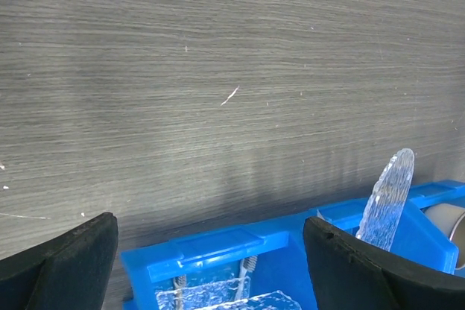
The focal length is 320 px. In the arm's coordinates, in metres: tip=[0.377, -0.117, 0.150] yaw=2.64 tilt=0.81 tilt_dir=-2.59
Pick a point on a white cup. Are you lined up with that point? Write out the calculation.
White cup: at (459, 221)
Going straight down, the gripper lands at: (135, 175)
Gap right in the image: about 0.346 m
Gap up in the image: about -0.067 m
Image right, in the arm's axes = (cos(yaw), sin(yaw)) = (cos(2.64), sin(2.64)) = (-0.877, 0.481)
Image up, in the arm's axes = (-sin(yaw), cos(yaw)) = (-0.481, -0.877)
Move = gap right * image right + gap up * image up = 0.346 * (-0.877, 0.481) + (-0.067) * (-0.481, -0.877) = (-0.271, 0.225) m
New position = tip + move = (0.377, -0.117) + (-0.271, 0.225) = (0.106, 0.108) m
Length of the move = sqrt((-0.271)^2 + 0.225^2) = 0.352 m
Lined up (within 0.02 m)? 0.352 >= 0.02, so no
